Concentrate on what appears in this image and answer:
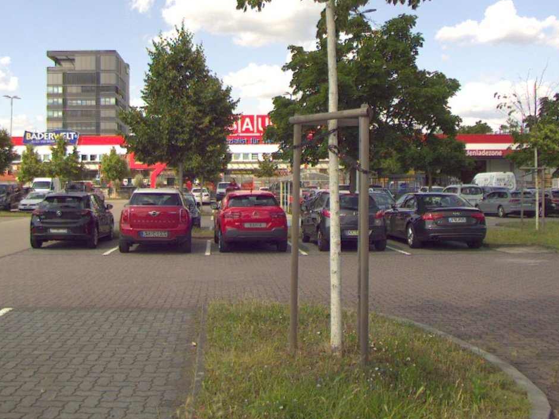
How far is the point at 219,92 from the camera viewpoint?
719 inches

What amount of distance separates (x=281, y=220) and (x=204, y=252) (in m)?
2.07

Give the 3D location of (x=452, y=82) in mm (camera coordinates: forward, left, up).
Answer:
(19455, -5517, 3938)

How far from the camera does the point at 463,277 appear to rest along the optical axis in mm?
10221

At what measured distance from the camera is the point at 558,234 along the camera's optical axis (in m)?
16.7

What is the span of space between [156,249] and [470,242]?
26.5 feet

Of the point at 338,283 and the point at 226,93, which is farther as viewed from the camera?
the point at 226,93

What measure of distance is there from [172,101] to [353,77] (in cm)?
577

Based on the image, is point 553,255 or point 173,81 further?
point 173,81

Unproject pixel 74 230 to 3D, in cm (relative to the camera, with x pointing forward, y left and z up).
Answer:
(1446, 521, -52)

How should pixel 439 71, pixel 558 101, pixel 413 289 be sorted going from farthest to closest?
pixel 558 101
pixel 439 71
pixel 413 289

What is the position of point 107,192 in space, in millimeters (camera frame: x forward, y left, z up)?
(71001, 21498, 2037)

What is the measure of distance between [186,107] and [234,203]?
4963 mm

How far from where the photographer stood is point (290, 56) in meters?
20.6

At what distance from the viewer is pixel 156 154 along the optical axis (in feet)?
64.0

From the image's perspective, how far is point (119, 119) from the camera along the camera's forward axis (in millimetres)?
18649

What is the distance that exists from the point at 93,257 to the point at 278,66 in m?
9.92

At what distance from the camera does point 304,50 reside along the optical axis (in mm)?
20913

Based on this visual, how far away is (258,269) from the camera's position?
36.2 feet

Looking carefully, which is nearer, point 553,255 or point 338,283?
point 338,283

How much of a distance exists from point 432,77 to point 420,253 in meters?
7.75

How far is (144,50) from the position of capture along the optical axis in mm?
18704

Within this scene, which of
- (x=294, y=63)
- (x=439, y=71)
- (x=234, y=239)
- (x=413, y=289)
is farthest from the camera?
(x=439, y=71)
